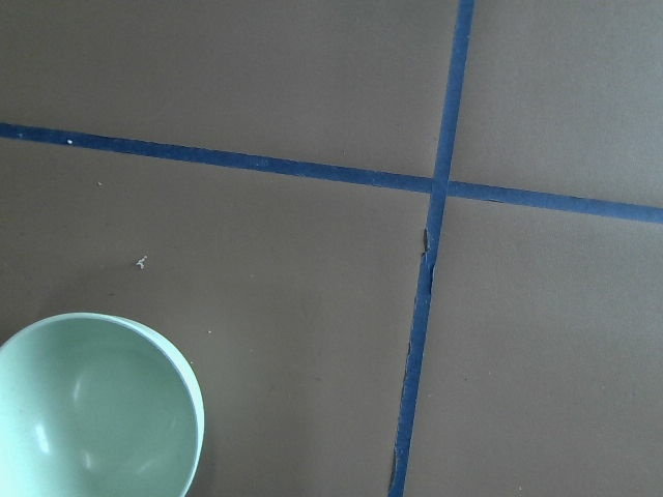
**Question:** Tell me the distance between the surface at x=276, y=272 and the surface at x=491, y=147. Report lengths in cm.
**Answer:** About 16.6 centimeters

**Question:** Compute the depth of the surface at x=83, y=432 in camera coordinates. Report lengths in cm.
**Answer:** About 31.9 centimeters

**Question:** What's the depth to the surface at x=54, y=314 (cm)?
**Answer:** About 33.1 centimeters

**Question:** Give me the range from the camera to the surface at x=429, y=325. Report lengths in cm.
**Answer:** About 32.2 centimeters

